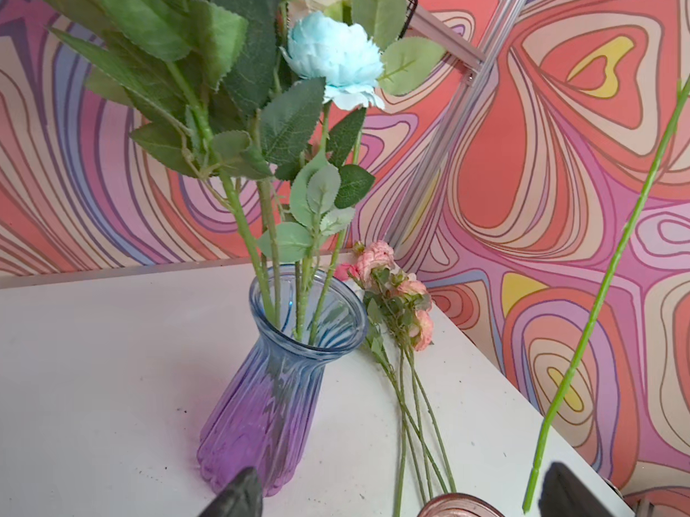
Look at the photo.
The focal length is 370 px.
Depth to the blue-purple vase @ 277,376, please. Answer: 32.3 centimetres.
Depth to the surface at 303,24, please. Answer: 23.5 centimetres.
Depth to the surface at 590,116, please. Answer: 63.2 centimetres.
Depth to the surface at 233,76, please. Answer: 19.8 centimetres.
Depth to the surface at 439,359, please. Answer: 68.8 centimetres.
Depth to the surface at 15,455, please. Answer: 36.9 centimetres.
